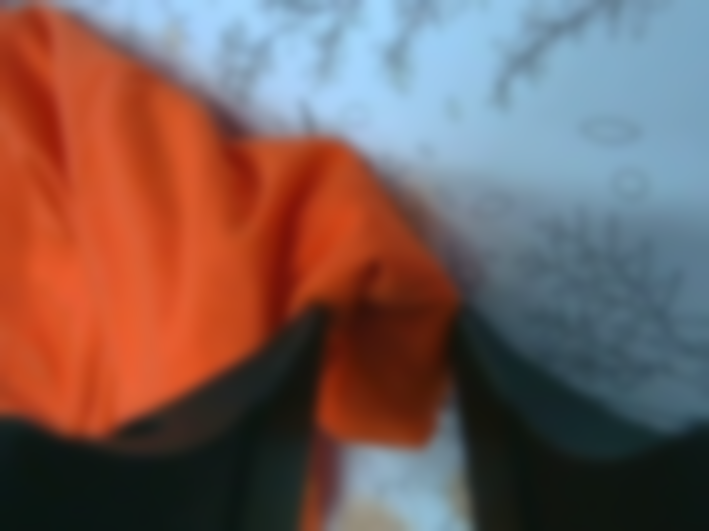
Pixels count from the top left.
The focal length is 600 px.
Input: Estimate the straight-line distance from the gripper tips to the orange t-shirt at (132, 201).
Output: approx. 0.083 meters
